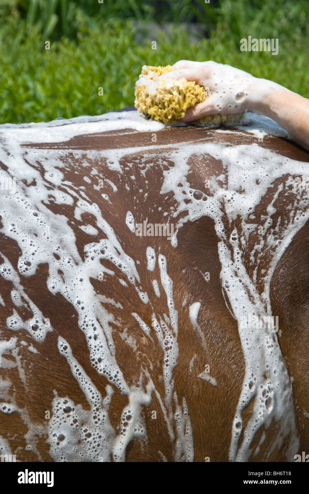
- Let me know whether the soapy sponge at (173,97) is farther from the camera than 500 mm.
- Yes.
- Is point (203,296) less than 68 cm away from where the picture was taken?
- No.
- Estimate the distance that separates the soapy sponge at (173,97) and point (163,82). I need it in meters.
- Around 0.028 m.
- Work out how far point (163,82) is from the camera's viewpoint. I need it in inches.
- Its depth is about 44.0 in.
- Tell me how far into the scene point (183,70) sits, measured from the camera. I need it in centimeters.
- Maybe 112.7 cm.
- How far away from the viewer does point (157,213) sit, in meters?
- Approximately 1.032 m.
